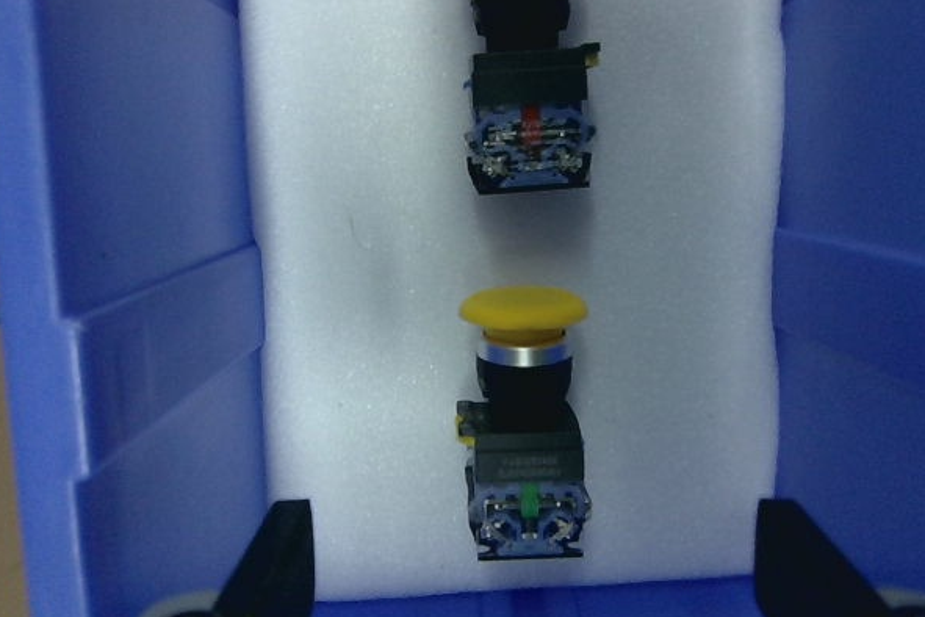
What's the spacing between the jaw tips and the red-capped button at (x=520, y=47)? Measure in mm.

roughly 122 millimetres

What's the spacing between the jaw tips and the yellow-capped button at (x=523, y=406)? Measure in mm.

roughly 49 millimetres

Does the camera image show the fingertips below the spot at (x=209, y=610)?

no

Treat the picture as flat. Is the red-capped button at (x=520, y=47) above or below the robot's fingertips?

above

